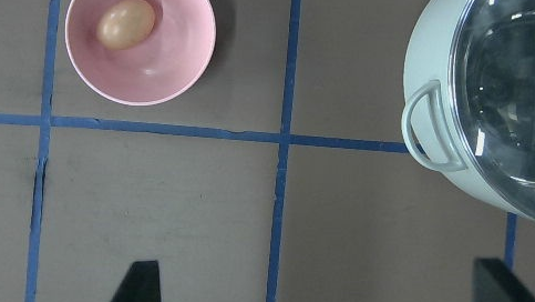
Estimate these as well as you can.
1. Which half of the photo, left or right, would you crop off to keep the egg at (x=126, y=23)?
right
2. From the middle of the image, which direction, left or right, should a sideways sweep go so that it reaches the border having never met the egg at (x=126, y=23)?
right
